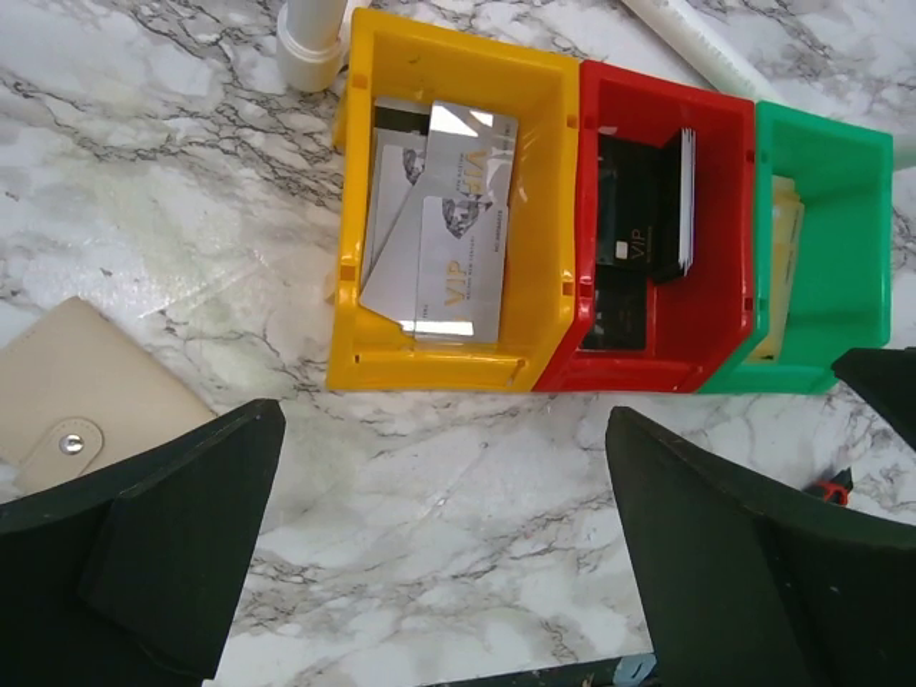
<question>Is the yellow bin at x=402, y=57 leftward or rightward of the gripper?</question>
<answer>left</answer>
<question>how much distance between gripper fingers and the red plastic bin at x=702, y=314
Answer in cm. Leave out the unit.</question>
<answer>26.7</answer>
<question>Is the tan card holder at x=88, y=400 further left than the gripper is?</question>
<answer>yes</answer>
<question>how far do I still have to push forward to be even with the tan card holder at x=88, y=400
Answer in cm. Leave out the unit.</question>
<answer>7.8</answer>
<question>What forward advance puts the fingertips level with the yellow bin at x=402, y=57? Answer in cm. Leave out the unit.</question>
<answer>21.0</answer>
